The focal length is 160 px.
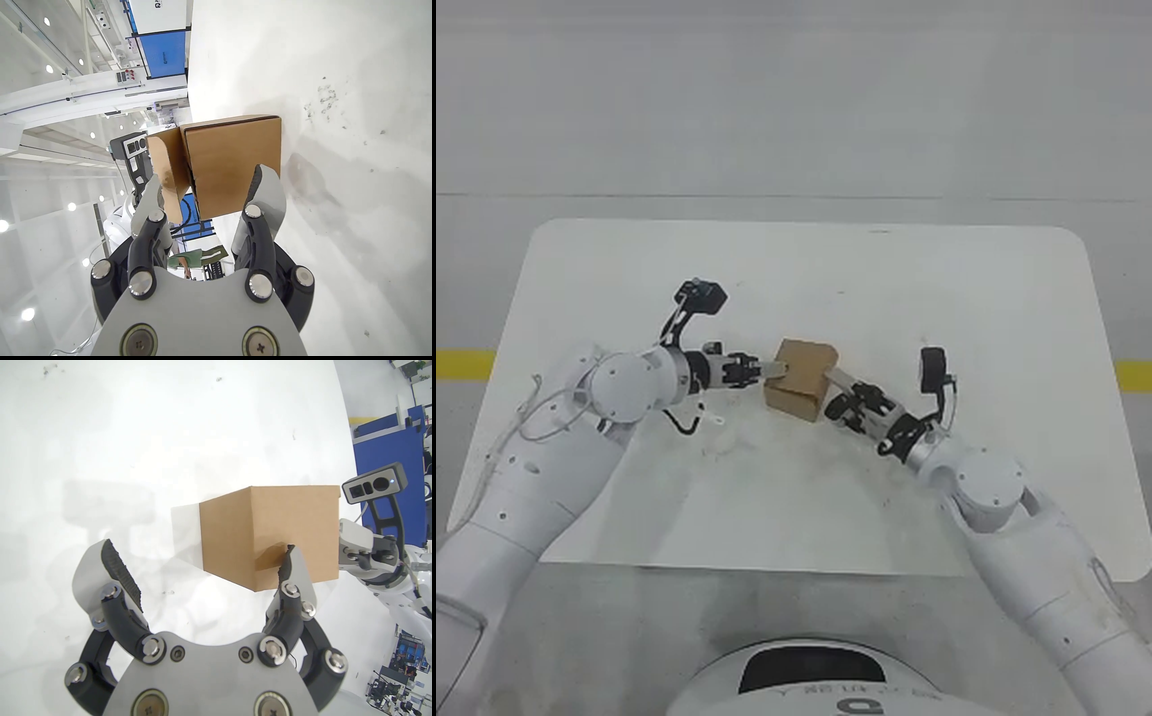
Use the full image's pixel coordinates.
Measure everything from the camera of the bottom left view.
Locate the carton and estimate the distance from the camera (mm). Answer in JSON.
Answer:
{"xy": [286, 523], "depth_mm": 121}

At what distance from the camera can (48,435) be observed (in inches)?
4.42

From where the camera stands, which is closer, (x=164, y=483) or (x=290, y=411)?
(x=164, y=483)

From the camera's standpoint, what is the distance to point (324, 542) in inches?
5.09

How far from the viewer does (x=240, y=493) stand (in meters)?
0.127

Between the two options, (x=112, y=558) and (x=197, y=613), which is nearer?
(x=112, y=558)

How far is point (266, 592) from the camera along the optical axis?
255mm

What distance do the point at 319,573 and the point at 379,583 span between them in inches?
6.41

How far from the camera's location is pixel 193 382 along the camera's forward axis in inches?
6.75

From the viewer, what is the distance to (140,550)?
154 mm

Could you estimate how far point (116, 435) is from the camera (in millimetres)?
137

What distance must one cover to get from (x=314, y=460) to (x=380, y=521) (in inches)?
6.57

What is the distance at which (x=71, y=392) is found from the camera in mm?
116

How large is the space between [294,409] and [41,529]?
15.27 inches

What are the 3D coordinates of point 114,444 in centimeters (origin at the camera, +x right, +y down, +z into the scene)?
(-8.5, -8.5, 13.7)

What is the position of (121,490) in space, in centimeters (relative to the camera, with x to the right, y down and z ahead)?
(-7.9, -4.6, 14.3)

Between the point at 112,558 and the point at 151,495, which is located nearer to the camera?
the point at 112,558

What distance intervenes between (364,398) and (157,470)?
4134mm
